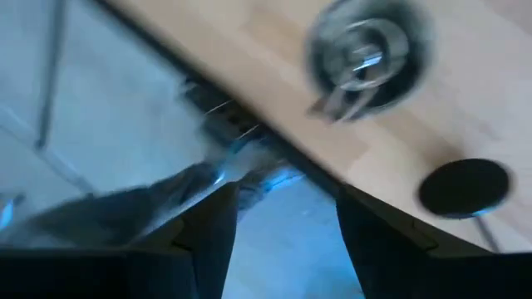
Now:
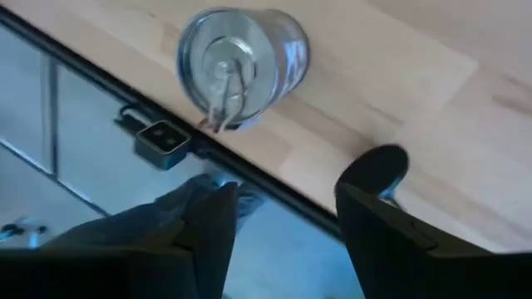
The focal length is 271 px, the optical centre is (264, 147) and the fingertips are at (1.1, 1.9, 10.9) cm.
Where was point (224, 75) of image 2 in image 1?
[362, 61]
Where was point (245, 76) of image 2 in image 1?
[386, 66]
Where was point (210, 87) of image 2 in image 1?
[342, 72]
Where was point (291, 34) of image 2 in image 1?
[429, 30]
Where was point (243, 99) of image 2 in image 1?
[377, 90]
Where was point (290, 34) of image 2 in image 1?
[429, 30]
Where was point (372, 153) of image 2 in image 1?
[460, 166]
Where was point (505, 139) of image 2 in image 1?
out of view
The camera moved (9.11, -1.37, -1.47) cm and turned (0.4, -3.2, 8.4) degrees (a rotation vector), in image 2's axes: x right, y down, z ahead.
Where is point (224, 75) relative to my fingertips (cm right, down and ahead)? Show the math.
Same point in image 1: (362, 61)
Lens distortion: small
With the camera's turn undone = (362, 61) rotated by (-0.4, 3.2, -8.4) degrees = (365, 47)
Shift in x = 365 - 224 = 141 px
Pixels from centre = 365 - 264 = 101 px
Depth = (focal length * move right - pixels from centre * move ahead) / shift = (271 * 9.11 - 101 * (-1.47)) / 141 = (2468.81 - (-148.47)) / 141 = 2617.28 / 141 = 18.6 cm
Right of the camera = (x - centre x) * depth / focal length = (224 - 264) * 18.6 / 271 = -2.7 cm
Down from the camera = (y - centre y) * depth / focal length = (75 - 147) * 18.6 / 271 = -4.9 cm
From the fingertips = (right, down, depth) - fingertips = (-2.7, -4.9, 18.6) - (1.1, 1.9, 10.9) = (-3.8, -6.8, 7.7) cm
Between the fingers? no
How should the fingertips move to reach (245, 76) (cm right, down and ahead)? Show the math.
Same point in image 1: (386, 66)
Lens distortion: small
With the camera's turn undone = (386, 66) rotated by (-0.4, 3.2, -8.4) degrees = (391, 48)
Shift in x = 391 - 245 = 146 px
Pixels from centre = 391 - 264 = 127 px
Depth = (focal length * move right - pixels from centre * move ahead) / shift = (271 * 9.11 - 127 * (-1.47)) / 146 = (2468.81 - (-186.69)) / 146 = 2655.5 / 146 = 18.2 cm
Right of the camera = (x - centre x) * depth / focal length = (245 - 264) * 18.2 / 271 = -1.3 cm
Down from the camera = (y - centre y) * depth / focal length = (76 - 147) * 18.2 / 271 = -4.8 cm
From the fingertips = (right, down, depth) - fingertips = (-1.3, -4.8, 18.2) - (1.1, 1.9, 10.9) = (-2.4, -6.7, 7.3) cm
Between the fingers? no
